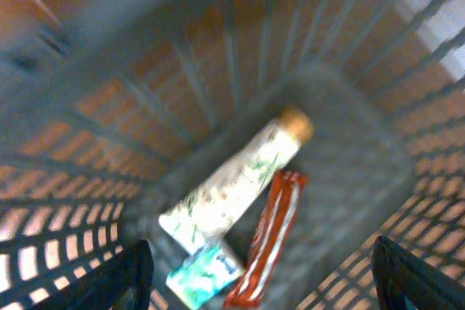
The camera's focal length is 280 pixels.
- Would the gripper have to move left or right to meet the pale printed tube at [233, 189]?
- left
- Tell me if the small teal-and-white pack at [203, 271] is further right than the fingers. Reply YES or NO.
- NO
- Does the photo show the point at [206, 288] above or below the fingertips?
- below
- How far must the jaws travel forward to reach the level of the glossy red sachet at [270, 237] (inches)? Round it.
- 8 inches
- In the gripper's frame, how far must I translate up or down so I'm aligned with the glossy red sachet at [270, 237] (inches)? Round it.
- down by 7 inches
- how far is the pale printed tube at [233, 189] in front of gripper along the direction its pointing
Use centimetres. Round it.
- 22 centimetres
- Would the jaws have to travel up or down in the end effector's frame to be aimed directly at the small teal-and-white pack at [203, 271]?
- down
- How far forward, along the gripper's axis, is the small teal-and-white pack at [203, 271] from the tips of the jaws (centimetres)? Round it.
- 16 centimetres
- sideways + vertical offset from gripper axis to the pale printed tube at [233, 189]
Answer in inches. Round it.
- left by 1 inch, then down by 4 inches
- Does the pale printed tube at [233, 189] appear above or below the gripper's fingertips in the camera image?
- above
